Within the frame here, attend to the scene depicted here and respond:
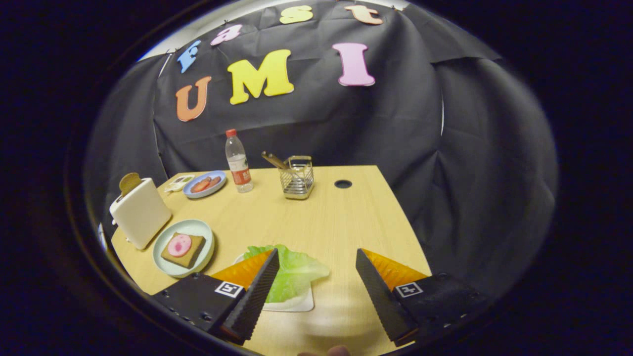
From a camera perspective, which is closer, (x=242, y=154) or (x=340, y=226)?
(x=340, y=226)

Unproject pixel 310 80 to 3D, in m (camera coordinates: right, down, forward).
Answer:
(-0.049, -0.532, 0.596)

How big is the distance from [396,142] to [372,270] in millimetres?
765

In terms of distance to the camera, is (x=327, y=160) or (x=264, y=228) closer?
(x=264, y=228)

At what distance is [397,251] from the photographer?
24.5 cm

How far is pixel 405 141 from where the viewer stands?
0.702m

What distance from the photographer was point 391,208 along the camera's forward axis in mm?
376

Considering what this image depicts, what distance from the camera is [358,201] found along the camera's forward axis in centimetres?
42.2

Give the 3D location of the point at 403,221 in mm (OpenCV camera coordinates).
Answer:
(191, 108, 326)

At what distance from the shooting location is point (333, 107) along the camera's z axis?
659mm

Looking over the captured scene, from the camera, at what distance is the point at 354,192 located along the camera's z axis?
46.8cm

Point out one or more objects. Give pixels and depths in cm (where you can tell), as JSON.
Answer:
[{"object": "cream toaster", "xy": [141, 212]}, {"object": "wire holder", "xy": [297, 178]}, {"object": "blue plate", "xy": [205, 184], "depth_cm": 52.3}, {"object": "green lettuce leaf", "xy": [293, 272], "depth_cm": 20.3}, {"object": "water bottle", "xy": [239, 162]}, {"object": "pale green plate", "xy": [200, 232], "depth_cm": 29.1}]

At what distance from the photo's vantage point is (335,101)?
642 mm

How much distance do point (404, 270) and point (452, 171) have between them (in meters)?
0.706

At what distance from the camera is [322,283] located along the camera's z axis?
201mm

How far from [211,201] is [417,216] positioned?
1065 millimetres

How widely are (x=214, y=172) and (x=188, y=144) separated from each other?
431mm

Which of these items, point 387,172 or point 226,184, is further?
point 387,172
